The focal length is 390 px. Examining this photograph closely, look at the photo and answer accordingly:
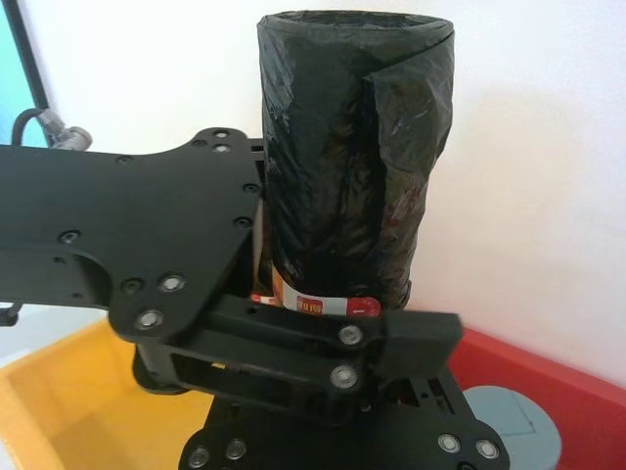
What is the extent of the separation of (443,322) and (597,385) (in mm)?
205

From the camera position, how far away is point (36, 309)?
1.383 ft

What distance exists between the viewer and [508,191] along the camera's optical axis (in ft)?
0.754

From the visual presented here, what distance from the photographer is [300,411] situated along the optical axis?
10.0 cm

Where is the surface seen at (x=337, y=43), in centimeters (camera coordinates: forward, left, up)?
(7.6, -0.5, 3.8)

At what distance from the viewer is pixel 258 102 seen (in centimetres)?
34.1

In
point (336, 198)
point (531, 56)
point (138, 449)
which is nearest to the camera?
point (336, 198)

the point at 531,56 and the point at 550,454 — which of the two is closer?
the point at 550,454

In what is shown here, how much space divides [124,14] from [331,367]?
493 millimetres

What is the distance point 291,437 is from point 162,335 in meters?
0.048

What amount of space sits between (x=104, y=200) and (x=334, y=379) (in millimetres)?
78

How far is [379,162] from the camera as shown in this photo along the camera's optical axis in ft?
0.293

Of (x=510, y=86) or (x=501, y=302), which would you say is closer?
(x=510, y=86)

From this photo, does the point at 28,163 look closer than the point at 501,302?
Yes

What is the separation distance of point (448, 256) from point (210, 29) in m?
0.286

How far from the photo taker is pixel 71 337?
0.283m

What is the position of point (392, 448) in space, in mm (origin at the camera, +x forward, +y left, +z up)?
(98, -20, -55)

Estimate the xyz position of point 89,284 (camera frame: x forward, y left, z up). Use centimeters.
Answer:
(10.1, 6.0, -1.3)

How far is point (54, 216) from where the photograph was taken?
10.0cm

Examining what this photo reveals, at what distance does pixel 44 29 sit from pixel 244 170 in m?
0.652

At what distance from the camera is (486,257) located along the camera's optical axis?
25.4 centimetres

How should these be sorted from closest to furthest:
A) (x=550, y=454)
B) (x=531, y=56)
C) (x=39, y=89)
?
(x=550, y=454)
(x=531, y=56)
(x=39, y=89)

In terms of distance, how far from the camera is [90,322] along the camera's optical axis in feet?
1.311
